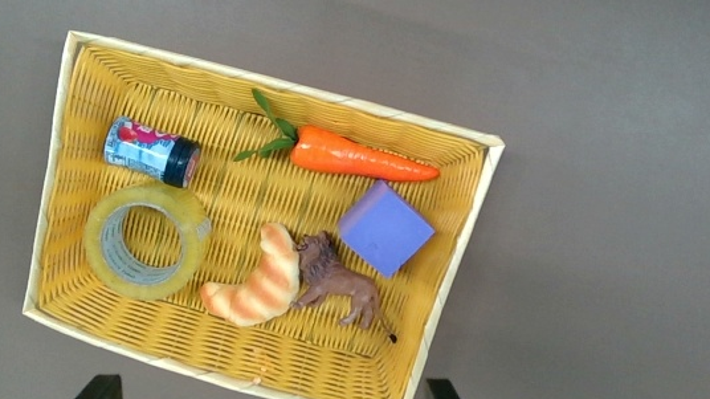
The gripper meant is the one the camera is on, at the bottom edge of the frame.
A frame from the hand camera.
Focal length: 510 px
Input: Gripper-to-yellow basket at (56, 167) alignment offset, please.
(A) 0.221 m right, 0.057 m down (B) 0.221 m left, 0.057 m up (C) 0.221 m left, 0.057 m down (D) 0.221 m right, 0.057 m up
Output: B
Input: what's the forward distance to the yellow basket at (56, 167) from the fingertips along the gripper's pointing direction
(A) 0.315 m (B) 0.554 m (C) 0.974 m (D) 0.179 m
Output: A
